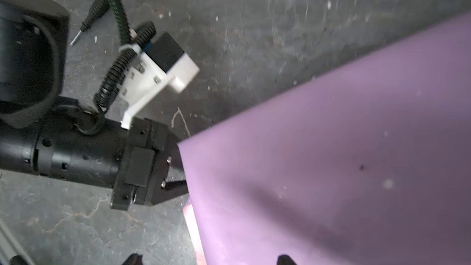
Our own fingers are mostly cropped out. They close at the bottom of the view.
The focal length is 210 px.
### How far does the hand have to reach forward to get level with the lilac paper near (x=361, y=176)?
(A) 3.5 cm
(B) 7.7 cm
(A) 3.5 cm

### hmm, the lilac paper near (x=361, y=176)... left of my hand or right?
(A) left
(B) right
(B) right

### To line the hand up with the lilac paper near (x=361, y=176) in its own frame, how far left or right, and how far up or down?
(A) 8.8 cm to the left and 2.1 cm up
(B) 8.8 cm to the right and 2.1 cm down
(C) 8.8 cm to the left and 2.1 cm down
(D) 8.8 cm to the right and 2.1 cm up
(D) 8.8 cm to the right and 2.1 cm up

